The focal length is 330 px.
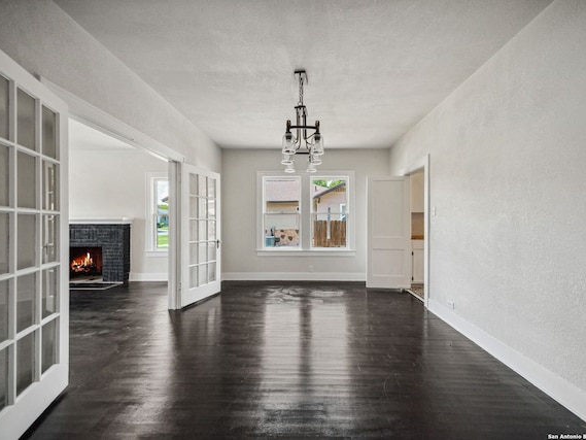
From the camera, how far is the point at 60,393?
7.90ft

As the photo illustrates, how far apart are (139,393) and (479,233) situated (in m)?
3.24

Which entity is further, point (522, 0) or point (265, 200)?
point (265, 200)

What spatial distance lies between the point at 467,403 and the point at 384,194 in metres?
4.18

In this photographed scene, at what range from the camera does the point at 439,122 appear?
13.7ft

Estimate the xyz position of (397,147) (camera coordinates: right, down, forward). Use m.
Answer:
(1.98, -1.36, 6.22)

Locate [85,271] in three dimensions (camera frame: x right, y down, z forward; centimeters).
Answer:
(-436, 109, 723)

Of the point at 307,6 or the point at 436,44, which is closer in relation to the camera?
the point at 307,6

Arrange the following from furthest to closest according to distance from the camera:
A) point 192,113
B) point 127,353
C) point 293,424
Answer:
point 192,113 > point 127,353 > point 293,424

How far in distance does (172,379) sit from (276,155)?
508 cm

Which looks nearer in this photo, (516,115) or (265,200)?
(516,115)

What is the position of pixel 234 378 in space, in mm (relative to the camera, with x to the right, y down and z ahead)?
(-451, 1231, 2610)

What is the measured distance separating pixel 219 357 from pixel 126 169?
551 centimetres

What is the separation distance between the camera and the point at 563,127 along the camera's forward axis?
6.99 feet

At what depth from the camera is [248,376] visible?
2640mm

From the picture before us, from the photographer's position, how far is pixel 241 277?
6986 millimetres

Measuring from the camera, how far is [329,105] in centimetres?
422

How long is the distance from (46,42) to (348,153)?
5385 mm

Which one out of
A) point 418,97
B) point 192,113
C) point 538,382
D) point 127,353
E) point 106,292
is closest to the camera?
point 538,382

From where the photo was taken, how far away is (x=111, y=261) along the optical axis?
6.90m

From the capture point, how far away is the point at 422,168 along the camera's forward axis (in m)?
5.05

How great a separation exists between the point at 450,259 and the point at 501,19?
248cm

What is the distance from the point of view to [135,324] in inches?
162
